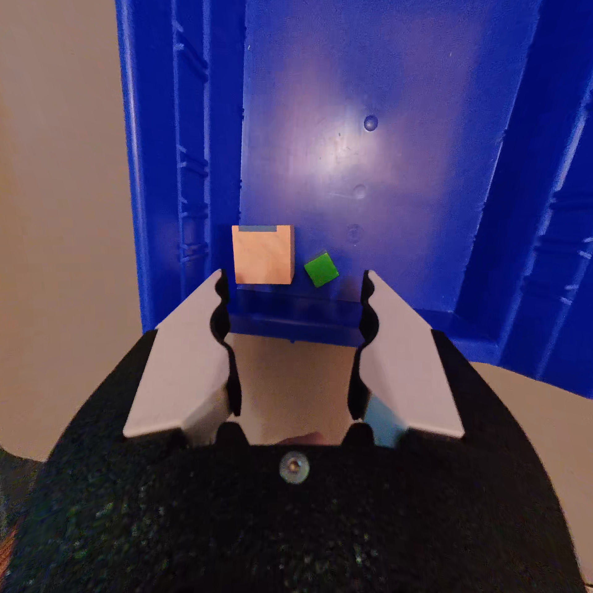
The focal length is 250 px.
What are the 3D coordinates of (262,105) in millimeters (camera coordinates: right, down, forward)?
(-24, -136, 177)

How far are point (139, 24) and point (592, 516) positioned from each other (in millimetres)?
511

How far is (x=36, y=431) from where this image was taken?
0.276 m

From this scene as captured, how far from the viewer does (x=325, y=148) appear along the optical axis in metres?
0.181

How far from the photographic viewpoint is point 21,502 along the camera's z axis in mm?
1631

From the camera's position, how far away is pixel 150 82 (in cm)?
9.9

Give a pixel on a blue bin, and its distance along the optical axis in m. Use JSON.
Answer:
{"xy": [369, 160], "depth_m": 0.181}

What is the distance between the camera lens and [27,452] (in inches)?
11.20

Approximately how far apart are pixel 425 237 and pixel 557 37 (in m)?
0.122

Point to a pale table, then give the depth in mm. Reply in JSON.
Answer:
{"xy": [64, 224], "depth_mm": 213}

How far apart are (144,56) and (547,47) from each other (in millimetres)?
216

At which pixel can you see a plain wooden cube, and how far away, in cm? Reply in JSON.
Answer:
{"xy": [262, 255], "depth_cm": 16.2}

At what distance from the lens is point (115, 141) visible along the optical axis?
193 millimetres

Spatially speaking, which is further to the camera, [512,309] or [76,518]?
[512,309]

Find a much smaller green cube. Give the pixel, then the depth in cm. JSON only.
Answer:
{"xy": [321, 269], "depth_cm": 18.4}

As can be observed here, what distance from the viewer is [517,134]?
0.159 metres

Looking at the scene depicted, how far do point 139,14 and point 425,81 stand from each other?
167 mm

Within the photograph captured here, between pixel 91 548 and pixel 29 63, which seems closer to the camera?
pixel 91 548

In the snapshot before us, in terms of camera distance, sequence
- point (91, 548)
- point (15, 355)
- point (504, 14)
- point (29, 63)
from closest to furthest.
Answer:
point (91, 548)
point (504, 14)
point (29, 63)
point (15, 355)

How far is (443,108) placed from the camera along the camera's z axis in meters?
0.169

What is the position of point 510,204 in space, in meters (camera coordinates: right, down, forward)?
(0.136, -0.059, 0.159)
